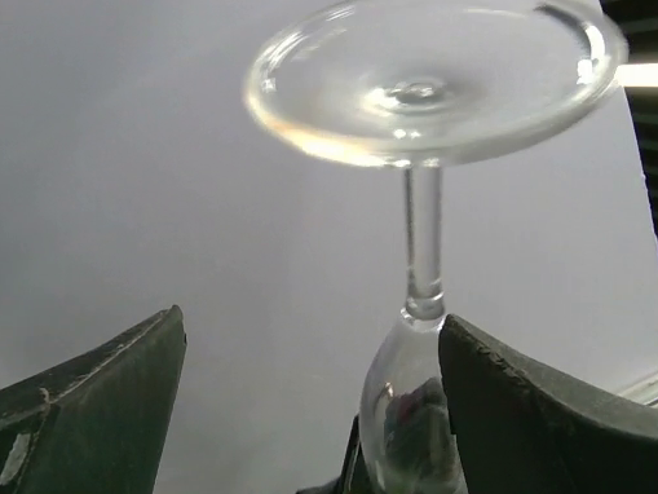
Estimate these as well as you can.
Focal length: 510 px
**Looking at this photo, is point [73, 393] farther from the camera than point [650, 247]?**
No.

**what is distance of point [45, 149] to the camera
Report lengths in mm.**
628 mm.

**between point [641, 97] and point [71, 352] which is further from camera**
Point [641, 97].

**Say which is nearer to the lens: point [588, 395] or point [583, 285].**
Point [588, 395].

